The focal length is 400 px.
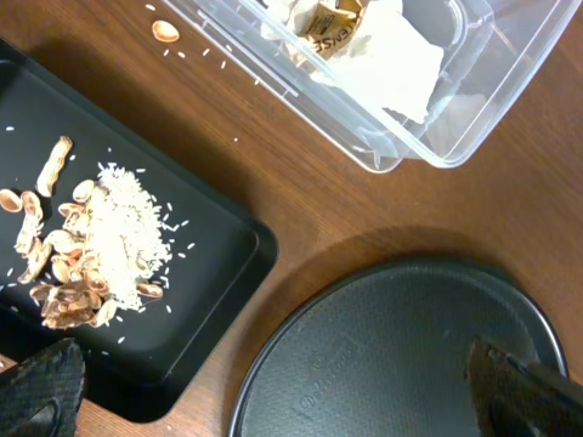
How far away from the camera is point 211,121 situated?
0.330 m

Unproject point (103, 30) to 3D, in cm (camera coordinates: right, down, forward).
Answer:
(-14.8, -14.8, 30.4)

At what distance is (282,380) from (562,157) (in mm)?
366

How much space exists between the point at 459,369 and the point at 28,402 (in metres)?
0.423

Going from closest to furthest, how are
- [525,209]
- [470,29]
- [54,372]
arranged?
1. [54,372]
2. [470,29]
3. [525,209]

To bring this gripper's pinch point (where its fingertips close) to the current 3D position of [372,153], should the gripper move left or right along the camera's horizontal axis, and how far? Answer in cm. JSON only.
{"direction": "right", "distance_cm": 7.7}

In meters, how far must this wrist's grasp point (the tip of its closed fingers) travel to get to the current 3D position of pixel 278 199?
0.260

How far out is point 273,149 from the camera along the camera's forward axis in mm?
345

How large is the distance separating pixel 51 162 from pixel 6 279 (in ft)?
0.331

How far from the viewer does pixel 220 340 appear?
1.155 ft

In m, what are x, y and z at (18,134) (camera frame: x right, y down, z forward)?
(-0.211, -0.065, 0.296)

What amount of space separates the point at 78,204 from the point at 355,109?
240mm

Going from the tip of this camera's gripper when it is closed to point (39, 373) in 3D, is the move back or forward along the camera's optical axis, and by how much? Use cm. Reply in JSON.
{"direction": "back", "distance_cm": 1.9}

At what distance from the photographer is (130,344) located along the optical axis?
0.332 metres

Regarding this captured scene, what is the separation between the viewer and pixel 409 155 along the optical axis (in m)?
0.330

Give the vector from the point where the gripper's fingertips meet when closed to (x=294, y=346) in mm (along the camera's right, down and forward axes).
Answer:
(6, 85, 270)

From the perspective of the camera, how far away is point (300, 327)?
364mm

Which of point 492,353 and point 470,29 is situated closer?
point 492,353

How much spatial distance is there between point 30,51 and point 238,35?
160 millimetres

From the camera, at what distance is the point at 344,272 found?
14.64 inches

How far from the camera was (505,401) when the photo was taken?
0.270 feet

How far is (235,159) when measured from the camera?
0.338 metres

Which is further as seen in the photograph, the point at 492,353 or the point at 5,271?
the point at 5,271

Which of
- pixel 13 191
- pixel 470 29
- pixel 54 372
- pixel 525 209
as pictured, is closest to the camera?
pixel 54 372

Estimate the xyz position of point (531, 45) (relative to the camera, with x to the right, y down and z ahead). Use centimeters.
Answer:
(16.8, -12.2, 28.0)

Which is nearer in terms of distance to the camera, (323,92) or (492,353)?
(492,353)

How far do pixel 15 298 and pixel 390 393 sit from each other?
0.350 m
